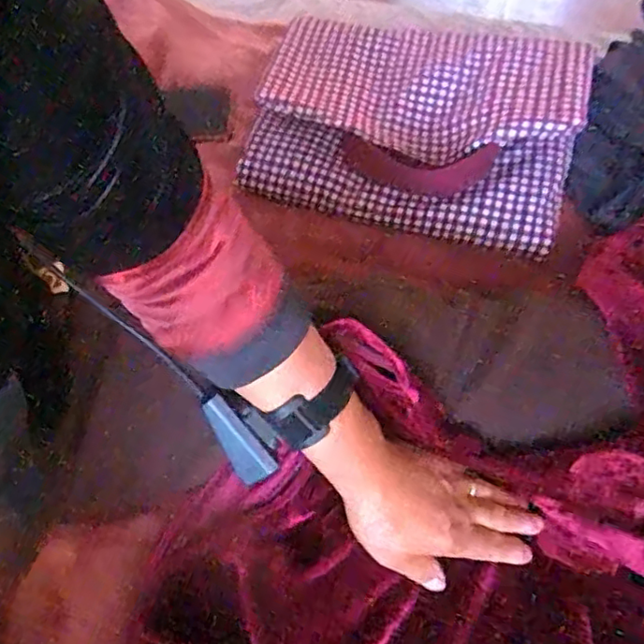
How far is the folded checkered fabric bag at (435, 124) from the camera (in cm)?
65.3
